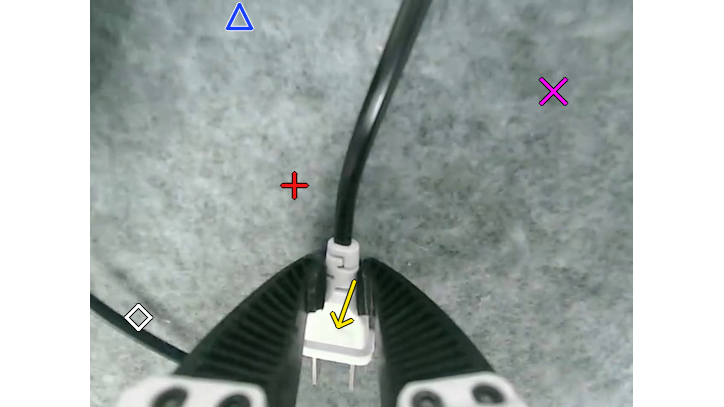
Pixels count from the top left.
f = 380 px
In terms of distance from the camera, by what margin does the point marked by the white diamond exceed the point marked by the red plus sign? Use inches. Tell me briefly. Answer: By about 0.8 inches.
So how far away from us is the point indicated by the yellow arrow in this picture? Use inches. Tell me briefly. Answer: Looks like 4.7 inches.
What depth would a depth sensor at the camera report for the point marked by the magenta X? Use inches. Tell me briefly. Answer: I'd estimate 3.9 inches.
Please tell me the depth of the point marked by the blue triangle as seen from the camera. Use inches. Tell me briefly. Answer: About 3.7 inches from the camera.
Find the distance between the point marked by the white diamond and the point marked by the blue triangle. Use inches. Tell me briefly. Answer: About 4.1 inches apart.
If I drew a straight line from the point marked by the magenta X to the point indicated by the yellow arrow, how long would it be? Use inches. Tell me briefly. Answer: They're about 3.6 inches apart.
